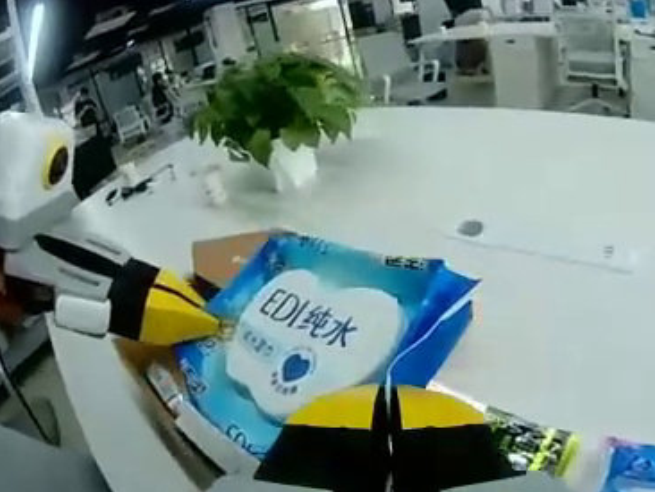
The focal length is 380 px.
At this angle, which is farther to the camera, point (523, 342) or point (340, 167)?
point (340, 167)

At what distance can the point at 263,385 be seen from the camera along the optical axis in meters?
0.17

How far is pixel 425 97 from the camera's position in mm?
2811

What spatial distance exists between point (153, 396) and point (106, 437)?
14.9 centimetres

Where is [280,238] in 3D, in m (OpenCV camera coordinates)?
(-0.030, -0.004, 0.238)

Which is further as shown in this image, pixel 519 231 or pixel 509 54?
pixel 509 54

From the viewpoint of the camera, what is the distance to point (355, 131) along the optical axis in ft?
3.56

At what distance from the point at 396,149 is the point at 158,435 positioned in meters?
0.78

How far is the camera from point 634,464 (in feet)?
0.54

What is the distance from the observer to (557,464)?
23.3cm

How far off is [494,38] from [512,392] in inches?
121.68

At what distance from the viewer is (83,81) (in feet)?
16.39

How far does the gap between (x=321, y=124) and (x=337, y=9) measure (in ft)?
19.05

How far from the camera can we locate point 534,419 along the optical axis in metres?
0.28

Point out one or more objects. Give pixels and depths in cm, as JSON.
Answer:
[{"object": "black-and-green packet", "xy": [530, 439], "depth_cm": 26.5}, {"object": "potted plant", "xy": [272, 108], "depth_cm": 70.6}, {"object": "white table", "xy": [654, 281], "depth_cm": 33.2}]

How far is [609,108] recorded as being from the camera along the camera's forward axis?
7.375 ft

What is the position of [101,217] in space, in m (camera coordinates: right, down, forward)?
(-0.821, -0.087, 1.182)

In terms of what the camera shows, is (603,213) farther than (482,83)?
No
